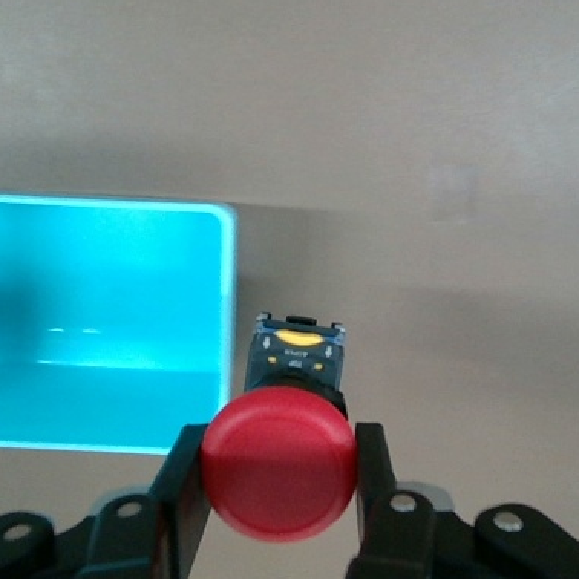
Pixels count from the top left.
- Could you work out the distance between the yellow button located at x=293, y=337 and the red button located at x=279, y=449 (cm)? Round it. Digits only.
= 4
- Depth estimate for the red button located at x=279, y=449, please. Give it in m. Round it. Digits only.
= 0.14
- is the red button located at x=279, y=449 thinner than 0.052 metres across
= Yes
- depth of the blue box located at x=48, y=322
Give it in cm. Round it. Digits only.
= 31
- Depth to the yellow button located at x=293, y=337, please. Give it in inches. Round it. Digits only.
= 7
